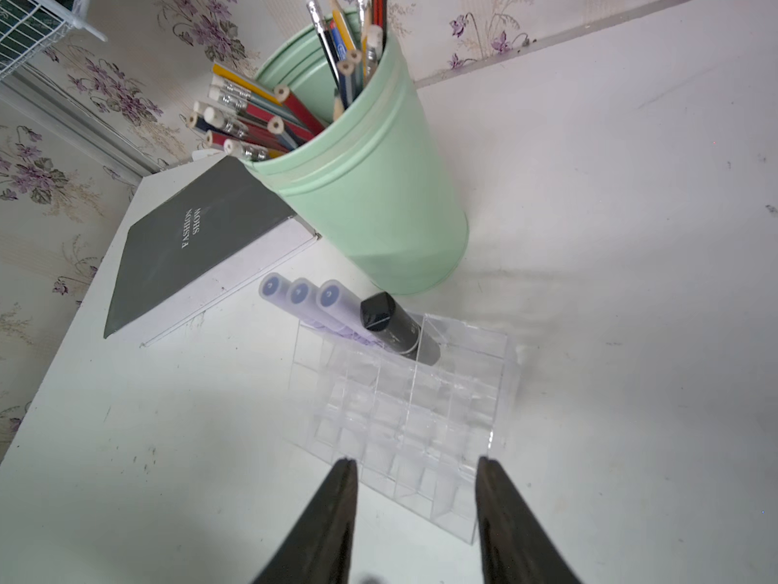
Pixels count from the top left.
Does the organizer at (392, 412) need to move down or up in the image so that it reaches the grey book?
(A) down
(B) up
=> B
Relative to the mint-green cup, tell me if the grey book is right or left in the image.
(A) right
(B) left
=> B
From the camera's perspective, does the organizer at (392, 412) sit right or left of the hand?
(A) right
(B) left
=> B
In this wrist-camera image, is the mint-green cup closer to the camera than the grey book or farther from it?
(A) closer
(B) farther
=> A
